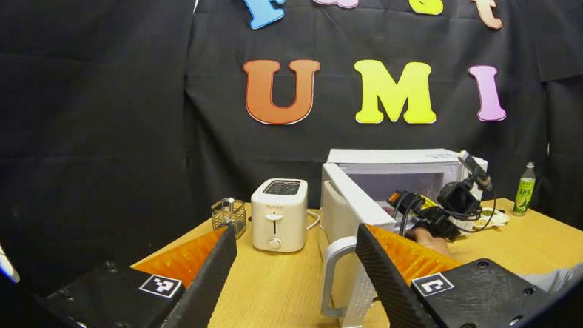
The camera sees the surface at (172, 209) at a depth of 87 cm.
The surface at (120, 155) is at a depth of 65 cm.
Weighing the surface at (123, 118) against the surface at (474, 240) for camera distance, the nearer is the surface at (474, 240).
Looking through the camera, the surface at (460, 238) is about 49 cm away.
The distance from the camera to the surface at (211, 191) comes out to 97 cm.
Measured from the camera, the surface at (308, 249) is 53 cm away.
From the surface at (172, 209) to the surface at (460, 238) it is 100 cm.
